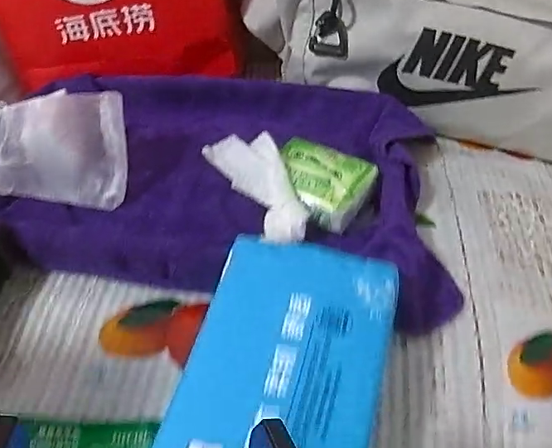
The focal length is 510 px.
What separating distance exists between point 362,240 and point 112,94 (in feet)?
0.679

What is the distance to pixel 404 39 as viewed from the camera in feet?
1.264

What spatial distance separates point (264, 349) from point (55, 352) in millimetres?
145

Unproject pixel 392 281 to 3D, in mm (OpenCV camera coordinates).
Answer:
(58, 26, 248)

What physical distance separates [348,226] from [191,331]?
127 millimetres

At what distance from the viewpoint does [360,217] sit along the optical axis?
34.7 centimetres

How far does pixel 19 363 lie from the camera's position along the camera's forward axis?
27.3cm

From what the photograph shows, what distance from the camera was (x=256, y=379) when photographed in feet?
0.669

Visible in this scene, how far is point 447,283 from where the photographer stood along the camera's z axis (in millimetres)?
312

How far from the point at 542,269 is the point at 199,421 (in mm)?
268

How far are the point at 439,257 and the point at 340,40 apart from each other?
190mm

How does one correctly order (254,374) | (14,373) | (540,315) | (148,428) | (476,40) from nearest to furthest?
(254,374) < (148,428) < (14,373) < (540,315) < (476,40)

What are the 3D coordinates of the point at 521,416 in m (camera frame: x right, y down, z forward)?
(0.145, 0.098, 0.250)

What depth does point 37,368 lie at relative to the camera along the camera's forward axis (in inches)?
10.67

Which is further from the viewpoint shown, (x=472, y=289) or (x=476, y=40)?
(x=476, y=40)

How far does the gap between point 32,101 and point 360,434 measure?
324 mm

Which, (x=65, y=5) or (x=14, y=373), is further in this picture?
(x=65, y=5)

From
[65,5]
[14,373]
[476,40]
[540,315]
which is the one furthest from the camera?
[65,5]

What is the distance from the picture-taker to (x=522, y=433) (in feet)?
0.795

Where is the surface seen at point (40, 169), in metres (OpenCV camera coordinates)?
(-0.175, -0.045, 0.356)

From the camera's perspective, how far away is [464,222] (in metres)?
0.360

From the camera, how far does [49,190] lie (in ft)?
1.183

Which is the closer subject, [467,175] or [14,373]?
[14,373]
